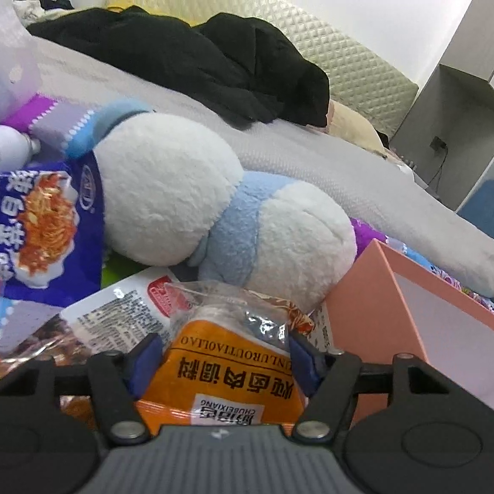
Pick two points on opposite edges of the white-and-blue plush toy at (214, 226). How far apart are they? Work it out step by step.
Physical size ≈ 9.7 cm
Opposite edges: (199, 275), (236, 156)
Size in pixels = √((236 - 199)² + (275 - 156)²) = 125 px
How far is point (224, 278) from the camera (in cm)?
23.0
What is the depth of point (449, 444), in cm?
4.2
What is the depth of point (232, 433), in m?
0.056
